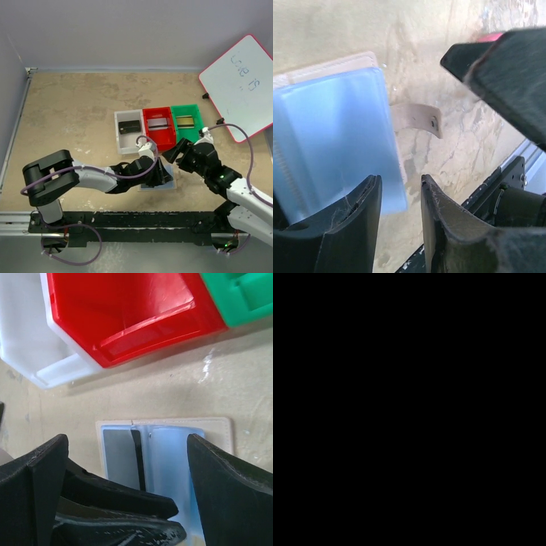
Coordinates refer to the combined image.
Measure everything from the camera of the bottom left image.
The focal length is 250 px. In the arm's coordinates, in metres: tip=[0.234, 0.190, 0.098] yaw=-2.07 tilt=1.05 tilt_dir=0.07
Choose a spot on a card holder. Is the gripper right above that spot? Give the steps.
Card holder: at (174, 455)
Going straight down, the gripper lands at: (196, 425)
Error right in the image ≈ -0.020 m
Error up in the image ≈ -0.029 m
Image right, in the arm's axes = (cos(yaw), sin(yaw)) = (cos(-2.07), sin(-2.07)) = (-0.479, -0.878)
Image up, in the arm's axes = (-sin(yaw), cos(yaw)) = (0.878, -0.479)
Move = error right × image right + error up × image up = -0.020 × (-0.479, -0.878) + (-0.029) × (0.878, -0.479) = (-0.016, 0.031) m
Goal = tip + move = (0.234, 0.190) + (-0.016, 0.031) = (0.218, 0.221) m
Length of the move = √((-0.016)² + 0.031²) = 0.035 m
Lined up (within 0.02 m)? 0.035 ≥ 0.02, so no
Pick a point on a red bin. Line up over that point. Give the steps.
Red bin: at (122, 313)
Going straight down, the gripper lands at: (196, 425)
Error right in the image ≈ -0.074 m
Error up in the image ≈ 0.107 m
Image right, in the arm's axes = (cos(yaw), sin(yaw)) = (cos(-2.07), sin(-2.07)) = (-0.479, -0.878)
Image up, in the arm's axes = (-sin(yaw), cos(yaw)) = (0.878, -0.479)
Move = error right × image right + error up × image up = -0.074 × (-0.479, -0.878) + 0.107 × (0.878, -0.479) = (0.129, 0.014) m
Goal = tip + move = (0.234, 0.190) + (0.129, 0.014) = (0.363, 0.204) m
Length of the move = √(0.129² + 0.014²) = 0.130 m
Already lined up (within 0.02 m)? 0.130 ≥ 0.02, so no
